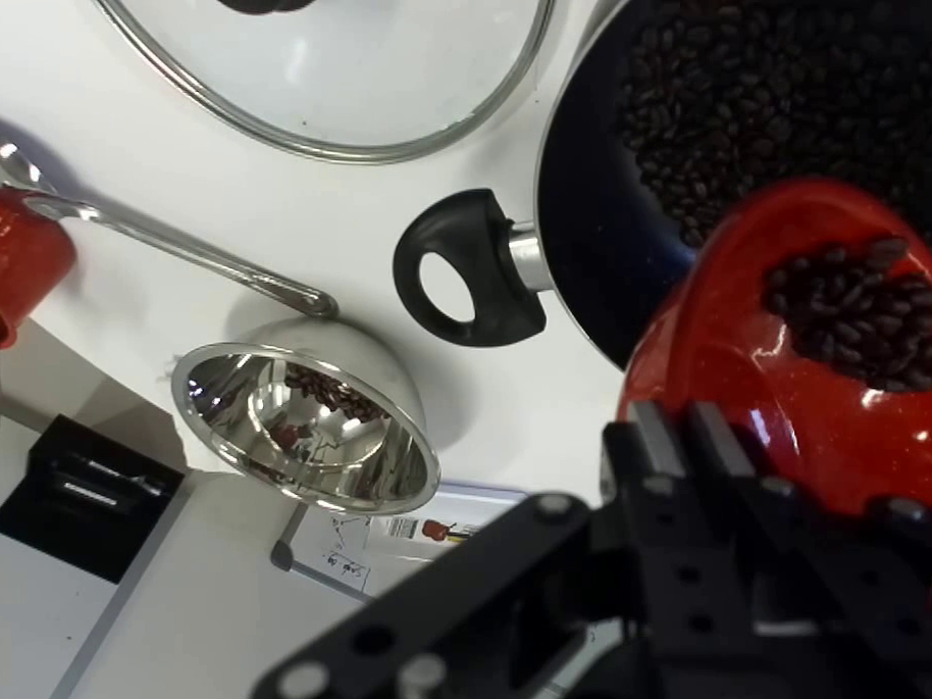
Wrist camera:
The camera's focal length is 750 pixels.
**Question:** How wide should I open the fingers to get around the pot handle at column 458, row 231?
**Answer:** 5.6 cm, roughly.

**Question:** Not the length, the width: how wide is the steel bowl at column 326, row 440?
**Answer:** I'd put it at 17.8 cm.

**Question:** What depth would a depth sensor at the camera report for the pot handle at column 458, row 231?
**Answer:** 31.3 cm.

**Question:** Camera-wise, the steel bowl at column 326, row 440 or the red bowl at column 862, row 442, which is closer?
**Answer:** I'd say the red bowl.

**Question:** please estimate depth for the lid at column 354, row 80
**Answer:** It's 39.0 cm away.

